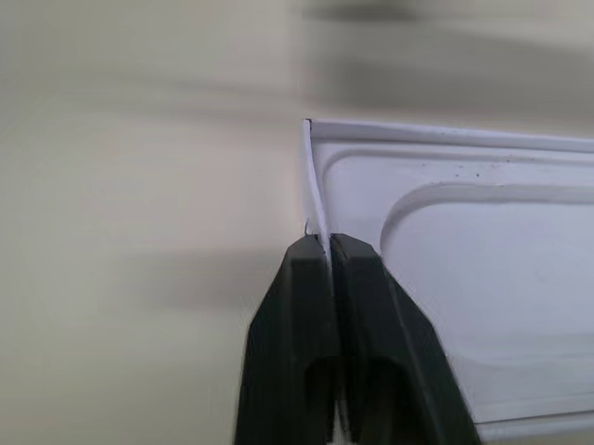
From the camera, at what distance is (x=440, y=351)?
2.42 inches

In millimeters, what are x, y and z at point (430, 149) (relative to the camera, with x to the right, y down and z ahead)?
(47, -25, 124)

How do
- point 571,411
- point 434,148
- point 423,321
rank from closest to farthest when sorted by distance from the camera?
point 423,321 → point 571,411 → point 434,148

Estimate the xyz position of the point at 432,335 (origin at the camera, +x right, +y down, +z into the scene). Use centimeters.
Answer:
(2.5, 2.0, 6.4)

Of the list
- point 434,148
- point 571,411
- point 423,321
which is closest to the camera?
point 423,321

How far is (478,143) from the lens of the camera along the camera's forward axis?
12.9 cm

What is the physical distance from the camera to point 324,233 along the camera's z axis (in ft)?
0.30

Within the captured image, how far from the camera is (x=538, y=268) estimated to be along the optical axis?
11.6 centimetres

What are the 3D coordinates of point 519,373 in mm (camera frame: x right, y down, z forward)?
(58, 39, 93)

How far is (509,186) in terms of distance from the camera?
125mm

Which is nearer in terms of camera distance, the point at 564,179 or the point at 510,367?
the point at 510,367

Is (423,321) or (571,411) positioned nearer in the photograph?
(423,321)

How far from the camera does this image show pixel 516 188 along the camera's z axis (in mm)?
126

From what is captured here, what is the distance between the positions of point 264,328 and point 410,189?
0.07m

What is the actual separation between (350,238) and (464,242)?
49 mm

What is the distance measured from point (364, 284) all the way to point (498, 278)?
2.59 inches

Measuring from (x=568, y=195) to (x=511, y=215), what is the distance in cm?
2.6

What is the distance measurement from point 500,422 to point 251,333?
0.07 meters

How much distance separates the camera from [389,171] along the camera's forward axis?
0.12 meters

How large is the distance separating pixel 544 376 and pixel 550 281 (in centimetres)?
3.4

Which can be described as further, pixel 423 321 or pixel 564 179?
pixel 564 179

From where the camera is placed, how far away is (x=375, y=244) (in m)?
0.11

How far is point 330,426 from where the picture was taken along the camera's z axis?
0.06 metres
